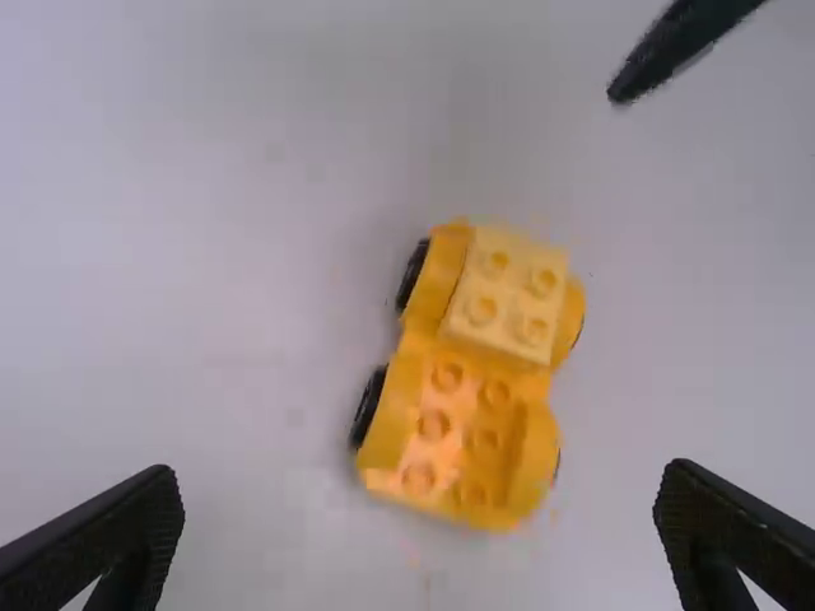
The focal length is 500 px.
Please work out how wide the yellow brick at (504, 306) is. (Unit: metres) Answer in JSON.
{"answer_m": 0.032}
